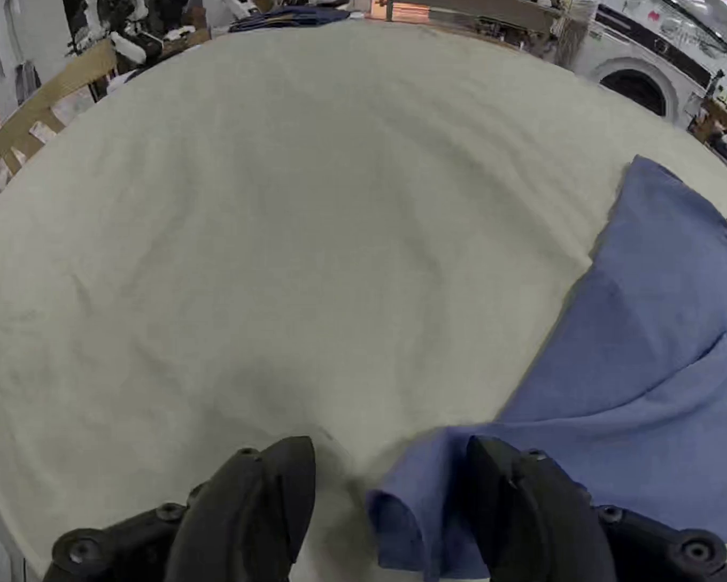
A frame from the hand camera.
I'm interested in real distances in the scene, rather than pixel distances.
Query: Next, the distance between point (252, 111) and point (427, 105).
Result: about 16.7 cm
Query: Report the depth value at point (562, 231).
Result: about 16.6 cm
Query: Estimate the true distance between point (526, 200) and point (562, 231).
Result: about 3.2 cm
Query: Please compute the straight-line distance between point (523, 244) and point (215, 191).
Result: about 19.4 cm
Query: If I'm looking through this camera, how far away is point (215, 191)?
Result: about 18.1 cm
Query: I'd like the distance from the camera to point (252, 111).
Result: about 24.6 cm
